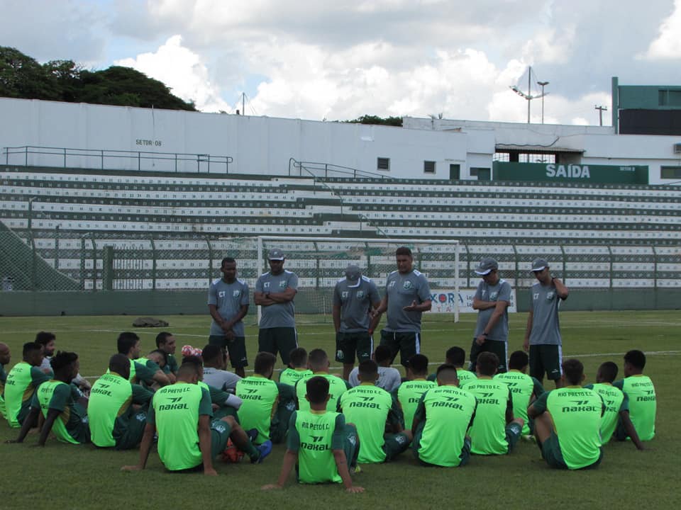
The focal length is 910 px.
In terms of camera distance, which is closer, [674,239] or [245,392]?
[245,392]

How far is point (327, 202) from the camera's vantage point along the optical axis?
42062 mm

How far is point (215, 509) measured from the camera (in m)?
6.25

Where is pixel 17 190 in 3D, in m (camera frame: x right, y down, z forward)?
(-13.31, -2.67, 37.50)

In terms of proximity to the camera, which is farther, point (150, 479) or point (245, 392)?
point (245, 392)

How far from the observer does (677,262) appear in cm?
3953

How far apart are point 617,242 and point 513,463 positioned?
124ft

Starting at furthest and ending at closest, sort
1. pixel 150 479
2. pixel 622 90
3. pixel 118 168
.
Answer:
pixel 622 90 > pixel 118 168 > pixel 150 479

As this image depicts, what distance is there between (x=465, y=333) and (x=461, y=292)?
755cm

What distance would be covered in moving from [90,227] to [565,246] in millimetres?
20119

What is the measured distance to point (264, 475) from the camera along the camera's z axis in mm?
7434

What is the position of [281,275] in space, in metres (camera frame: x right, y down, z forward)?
(-0.78, 0.27, 12.05)

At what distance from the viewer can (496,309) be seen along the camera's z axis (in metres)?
11.0

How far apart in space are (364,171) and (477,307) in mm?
39050

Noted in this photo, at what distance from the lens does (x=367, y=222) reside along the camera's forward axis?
1614 inches

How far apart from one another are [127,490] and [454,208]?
1520 inches

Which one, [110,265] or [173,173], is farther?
[173,173]

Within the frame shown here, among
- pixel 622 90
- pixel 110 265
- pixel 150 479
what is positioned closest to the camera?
pixel 150 479

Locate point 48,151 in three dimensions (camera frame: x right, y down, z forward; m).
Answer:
(-13.78, -4.87, 43.00)

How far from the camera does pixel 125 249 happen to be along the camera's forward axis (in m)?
30.2

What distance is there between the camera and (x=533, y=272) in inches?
430

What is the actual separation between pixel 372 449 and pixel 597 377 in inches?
91.2

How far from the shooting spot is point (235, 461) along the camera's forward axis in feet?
26.1
